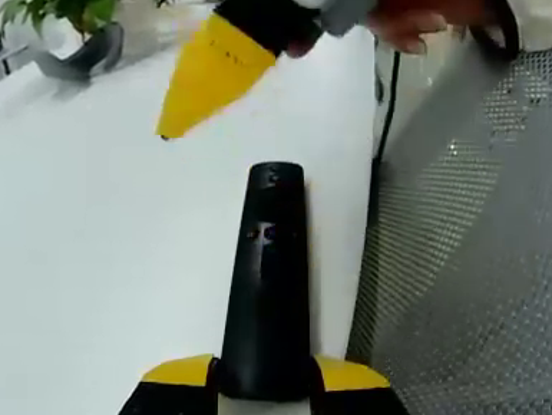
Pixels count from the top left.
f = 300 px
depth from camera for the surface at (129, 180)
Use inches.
Somewhere near 8.5 inches.
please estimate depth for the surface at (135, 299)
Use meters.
Roughly 0.144 meters.
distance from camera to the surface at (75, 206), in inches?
The depth is 7.7 inches.
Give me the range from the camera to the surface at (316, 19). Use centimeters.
Somewhere near 8.6 centimeters.
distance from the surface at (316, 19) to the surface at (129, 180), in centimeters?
18.7 centimeters or so.
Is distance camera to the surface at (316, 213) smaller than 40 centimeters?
yes
